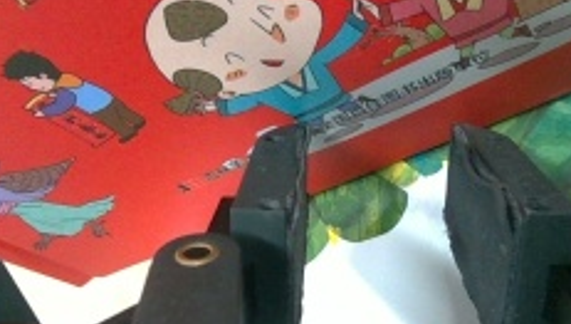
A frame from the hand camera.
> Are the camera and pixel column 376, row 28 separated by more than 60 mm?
yes
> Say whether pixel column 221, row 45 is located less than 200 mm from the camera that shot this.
yes
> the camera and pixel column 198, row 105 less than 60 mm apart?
no
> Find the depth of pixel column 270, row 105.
92 mm
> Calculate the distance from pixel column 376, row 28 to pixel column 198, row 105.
33 mm
